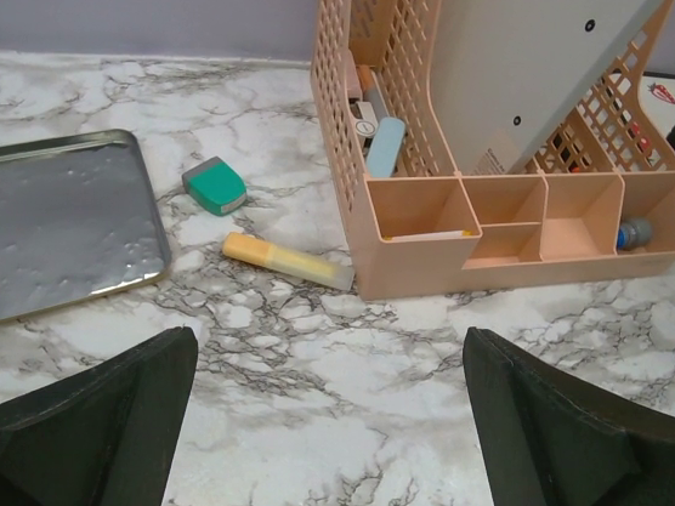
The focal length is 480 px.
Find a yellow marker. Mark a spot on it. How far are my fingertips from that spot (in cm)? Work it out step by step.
Where the fingertips would meet: pixel (328, 340), depth ≈ 14.9 cm
Yellow marker: pixel (253, 250), depth ≈ 41.6 cm
Forward = object depth - fingertip depth = 41.6 - 14.9 = 26.7 cm
Right of the fingertips ≈ -7.8 cm
Down from the fingertips ≈ -4.5 cm
Distance = sqrt(forward^2 + right^2 + down^2) = sqrt(26.7^2 + (-7.8)^2 + (-4.5)^2) = 28.2 cm
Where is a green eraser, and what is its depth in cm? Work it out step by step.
Position in the image: (217, 188)
Edges: (196, 166), (237, 208)
Size in the image = sqrt((237 - 196)^2 + (208 - 166)^2) = 59 px
Actual size ≈ 5.7 cm
Depth = focal length * actual size / size in the image = 480 * 5.7 / 59 = 46.4 cm
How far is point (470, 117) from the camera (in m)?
0.45
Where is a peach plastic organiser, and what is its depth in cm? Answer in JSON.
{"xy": [542, 226], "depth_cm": 42.1}
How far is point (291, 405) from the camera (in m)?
0.37
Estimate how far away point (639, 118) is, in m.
0.49
